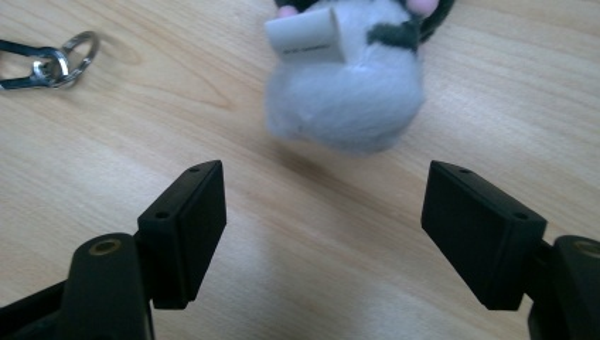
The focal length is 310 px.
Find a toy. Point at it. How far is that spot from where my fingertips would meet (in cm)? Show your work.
Where the fingertips would meet: at (323, 187), depth: about 11.2 cm
Toy: at (350, 84), depth: about 8.6 cm
Forward = object depth - fingertip depth = 8.6 - 11.2 = -2.6 cm
Right of the fingertips: about 0.5 cm
Down from the fingertips: about -3.0 cm
Total distance = sqrt(forward^2 + right^2 + down^2) = sqrt((-2.6)^2 + 0.5^2 + (-3.0)^2) = 4.0 cm
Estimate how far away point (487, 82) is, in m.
0.135
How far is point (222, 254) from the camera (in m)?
0.141
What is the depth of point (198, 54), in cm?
14.2
